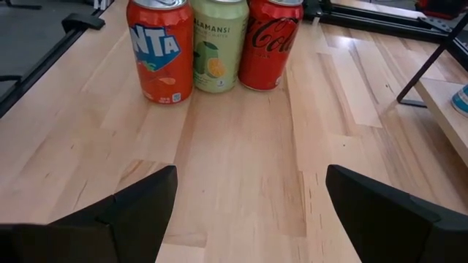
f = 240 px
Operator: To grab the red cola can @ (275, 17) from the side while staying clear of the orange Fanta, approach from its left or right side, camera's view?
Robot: right
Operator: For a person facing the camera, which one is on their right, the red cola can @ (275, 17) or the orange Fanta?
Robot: the orange Fanta
